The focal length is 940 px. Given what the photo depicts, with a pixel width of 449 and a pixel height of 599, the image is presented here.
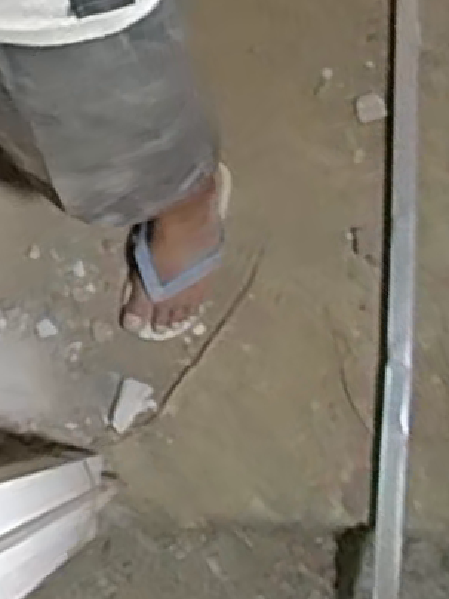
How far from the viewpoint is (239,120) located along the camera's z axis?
1.233m

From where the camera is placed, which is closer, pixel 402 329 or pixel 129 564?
pixel 402 329

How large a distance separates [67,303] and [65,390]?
102mm

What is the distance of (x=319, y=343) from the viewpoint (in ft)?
3.789

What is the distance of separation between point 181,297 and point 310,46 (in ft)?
1.226

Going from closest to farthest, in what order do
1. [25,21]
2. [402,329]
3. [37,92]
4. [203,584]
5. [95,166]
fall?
1. [25,21]
2. [37,92]
3. [95,166]
4. [402,329]
5. [203,584]

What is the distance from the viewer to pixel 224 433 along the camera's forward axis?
3.776 feet

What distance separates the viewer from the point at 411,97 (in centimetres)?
114.1

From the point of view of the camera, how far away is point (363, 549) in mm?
1197

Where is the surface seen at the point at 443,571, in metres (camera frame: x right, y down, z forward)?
(0.277, 0.337, 1.237)

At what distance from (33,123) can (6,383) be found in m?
0.596

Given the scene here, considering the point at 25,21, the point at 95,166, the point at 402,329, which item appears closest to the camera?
the point at 25,21

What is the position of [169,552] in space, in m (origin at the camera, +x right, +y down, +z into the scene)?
(-0.068, 0.314, 1.251)

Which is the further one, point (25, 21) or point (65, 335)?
point (65, 335)

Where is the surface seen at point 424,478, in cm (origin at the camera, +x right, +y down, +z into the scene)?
(23.0, 20.1, 111.0)

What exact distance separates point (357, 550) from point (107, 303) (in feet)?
1.413

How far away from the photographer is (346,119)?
3.890ft

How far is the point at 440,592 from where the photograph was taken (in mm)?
1237

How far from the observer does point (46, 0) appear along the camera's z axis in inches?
18.28

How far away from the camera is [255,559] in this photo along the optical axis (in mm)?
1244

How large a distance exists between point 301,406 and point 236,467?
10.4 centimetres

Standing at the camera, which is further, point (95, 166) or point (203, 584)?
point (203, 584)

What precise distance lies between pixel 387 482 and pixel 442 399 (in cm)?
12.4
